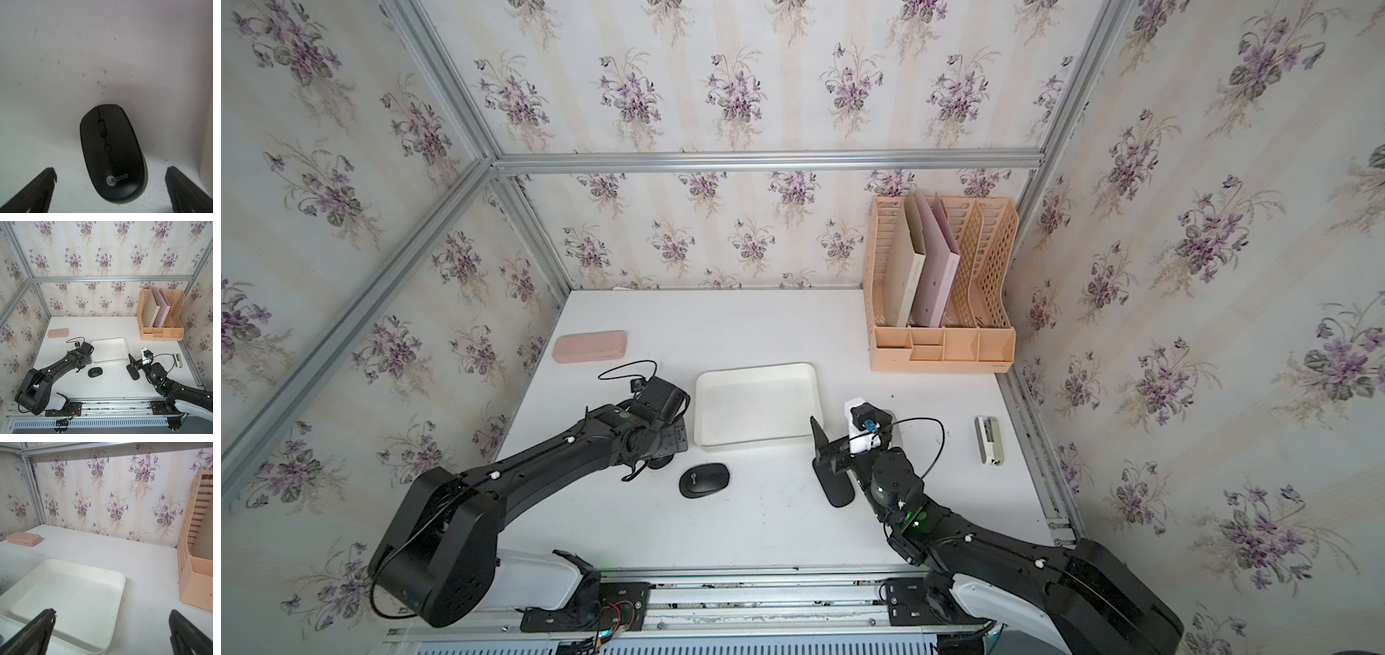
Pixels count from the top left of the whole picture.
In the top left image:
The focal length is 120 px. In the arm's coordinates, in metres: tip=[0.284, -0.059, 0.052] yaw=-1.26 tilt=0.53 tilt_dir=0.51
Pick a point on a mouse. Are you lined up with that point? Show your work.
Mouse: at (113, 154)
Where the gripper would land: (113, 161)
Error right in the picture ≈ -0.001 m
Error up in the picture ≈ 0.006 m
Picture right, in the arm's axes = (cos(yaw), sin(yaw)) = (cos(-1.26), sin(-1.26)) = (0.306, -0.952)
Picture up, in the arm's axes = (-sin(yaw), cos(yaw)) = (0.952, 0.306)
Move = error right · picture right + error up · picture up = -0.001 · (0.306, -0.952) + 0.006 · (0.952, 0.306) = (0.005, 0.003) m
Target = tip + move = (0.284, -0.059) + (0.005, 0.003) = (0.289, -0.056) m
Length of the move = √(0.005² + 0.003²) = 0.006 m
Lined up (within 0.02 m)? 0.006 < 0.02, so yes
